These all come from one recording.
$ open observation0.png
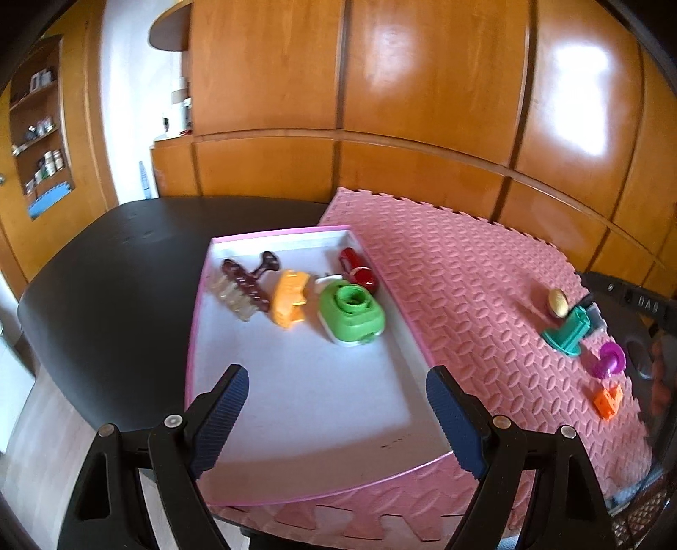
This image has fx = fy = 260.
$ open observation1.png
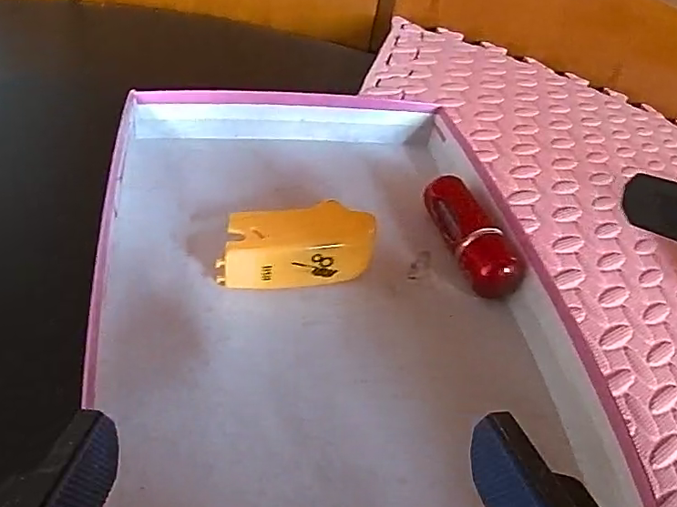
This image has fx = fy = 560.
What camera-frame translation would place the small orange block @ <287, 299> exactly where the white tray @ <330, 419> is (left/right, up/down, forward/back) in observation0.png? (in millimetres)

Right by 40 mm, then down by 92 mm, then back by 53 mm.

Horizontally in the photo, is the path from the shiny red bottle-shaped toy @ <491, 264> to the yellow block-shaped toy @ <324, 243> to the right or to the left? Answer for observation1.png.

Left.

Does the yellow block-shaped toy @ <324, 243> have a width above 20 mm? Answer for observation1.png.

Yes.

